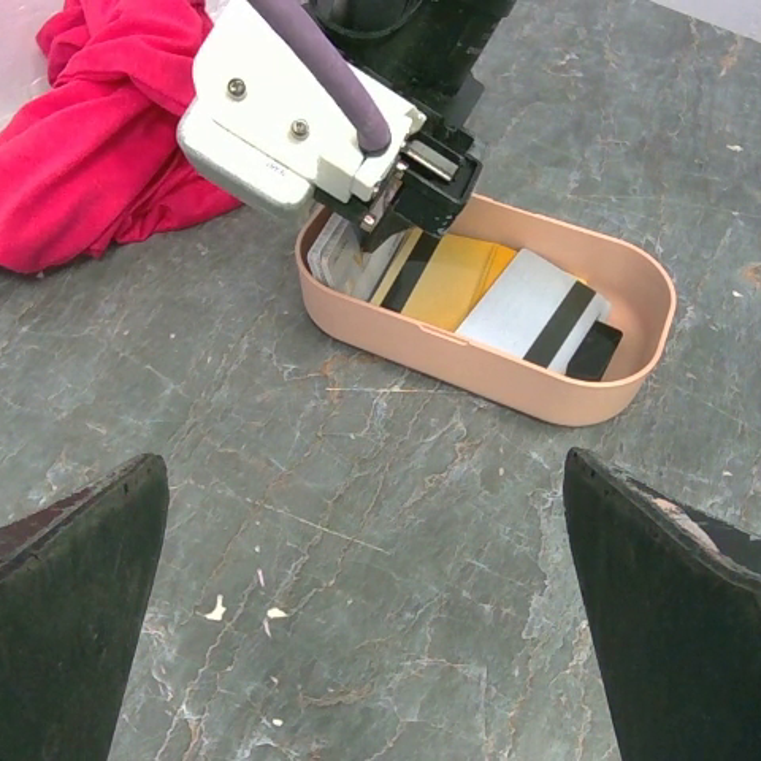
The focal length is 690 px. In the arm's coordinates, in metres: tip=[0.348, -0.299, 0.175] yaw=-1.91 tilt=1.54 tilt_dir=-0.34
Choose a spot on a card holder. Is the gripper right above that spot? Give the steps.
Card holder: pixel (419, 344)
Where the gripper would land: (378, 672)
Offset right in the image ≈ 0.022 m
Offset up in the image ≈ 0.142 m
Image right, in the arm's axes = (cos(yaw), sin(yaw)) = (cos(-1.91), sin(-1.91)) = (-0.333, -0.943)
Image up, in the arm's axes = (-sin(yaw), cos(yaw)) = (0.943, -0.333)
Move = offset right × image right + offset up × image up = 0.022 × (-0.333, -0.943) + 0.142 × (0.943, -0.333) = (0.127, -0.068) m
New position = tip + move = (0.348, -0.299) + (0.127, -0.068) = (0.475, -0.367) m
Length of the move = √(0.127² + (-0.068)²) = 0.144 m
Lined up (within 0.02 m)? 0.144 ≥ 0.02, so no
